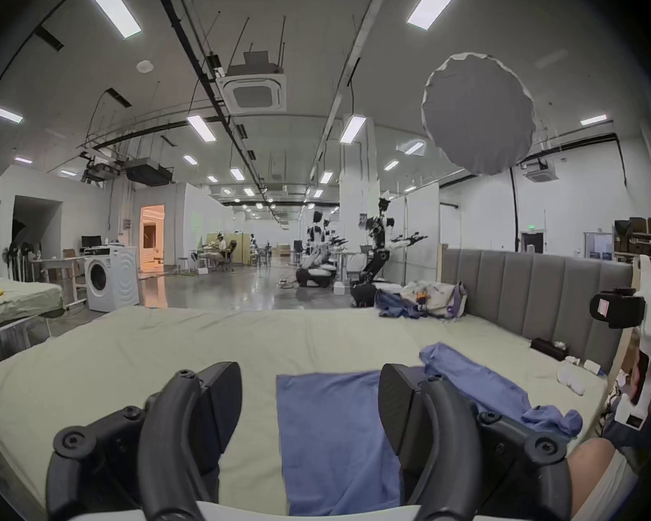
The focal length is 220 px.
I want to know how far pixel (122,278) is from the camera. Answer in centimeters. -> 194.7
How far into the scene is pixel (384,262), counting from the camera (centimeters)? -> 291.6
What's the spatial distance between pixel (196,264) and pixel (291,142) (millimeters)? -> 5239
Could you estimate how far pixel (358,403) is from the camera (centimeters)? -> 40.2
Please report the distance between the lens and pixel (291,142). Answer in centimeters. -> 701.8
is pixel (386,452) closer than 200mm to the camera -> no
